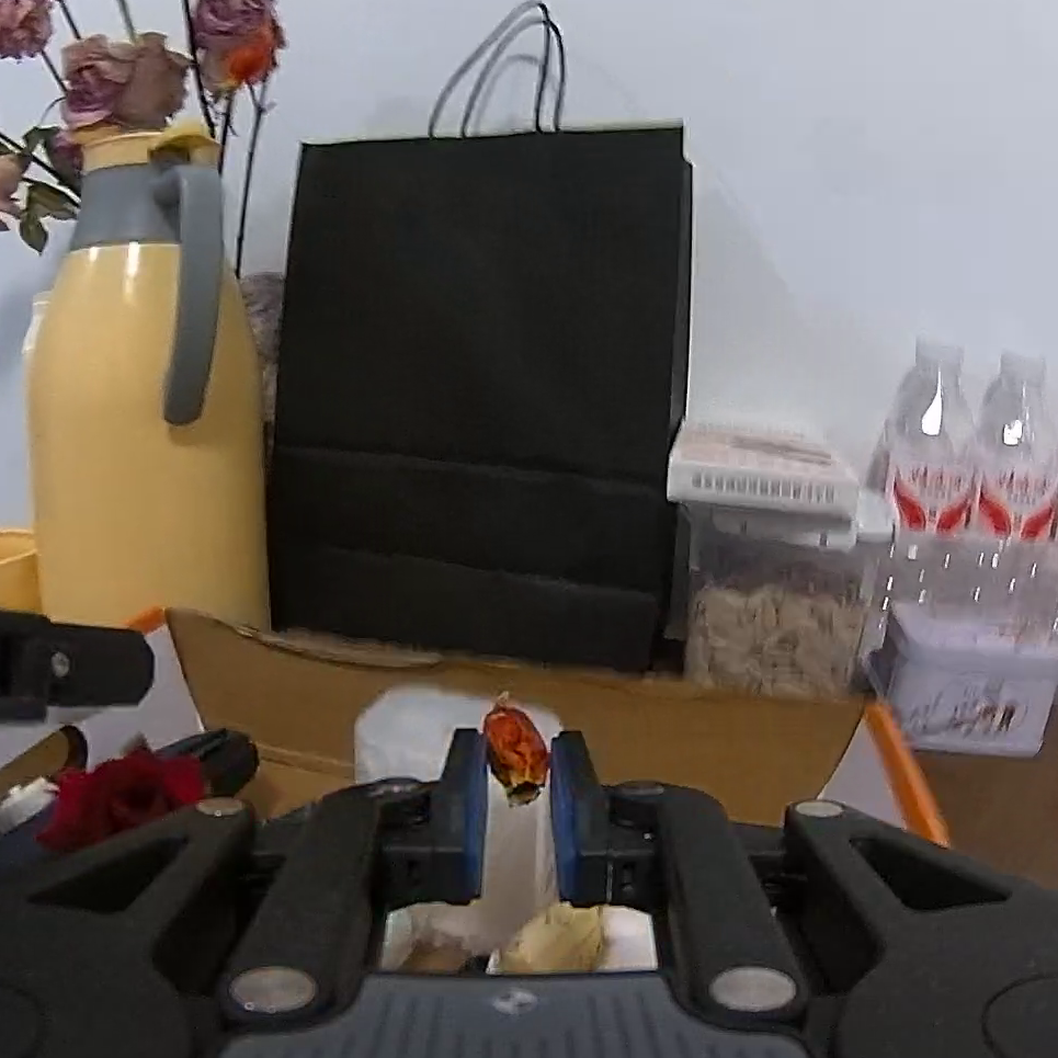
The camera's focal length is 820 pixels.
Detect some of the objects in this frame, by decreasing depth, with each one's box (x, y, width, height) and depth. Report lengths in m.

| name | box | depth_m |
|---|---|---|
| clear plastic water bottle | [875, 340, 100, 266] | 0.461 |
| black paper bag | [269, 125, 422, 545] | 0.458 |
| clear plastic container | [686, 492, 205, 205] | 0.425 |
| dried pink flower | [47, 129, 37, 51] | 0.399 |
| dried pink flower | [62, 33, 128, 96] | 0.383 |
| yellow thermos jug | [27, 125, 242, 502] | 0.365 |
| red rose | [37, 749, 169, 104] | 0.201 |

